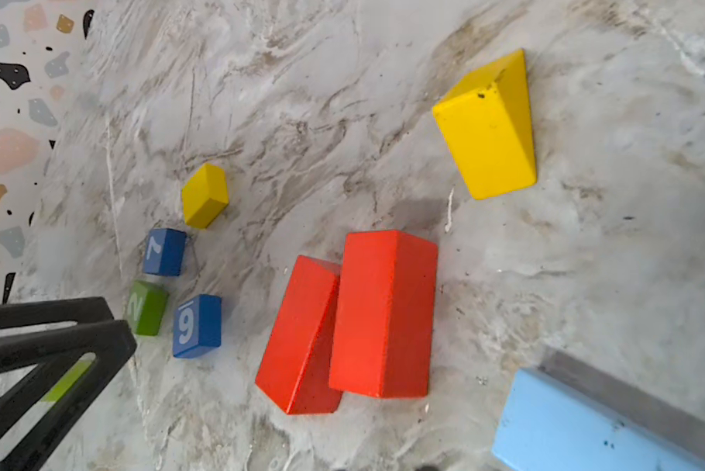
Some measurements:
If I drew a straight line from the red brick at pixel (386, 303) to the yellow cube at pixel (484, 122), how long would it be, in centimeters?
7.5 cm
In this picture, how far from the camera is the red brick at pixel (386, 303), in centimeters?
20.1 cm
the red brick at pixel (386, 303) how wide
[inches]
1.5 in
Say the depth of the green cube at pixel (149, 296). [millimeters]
365 mm
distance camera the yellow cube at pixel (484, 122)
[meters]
0.200 m
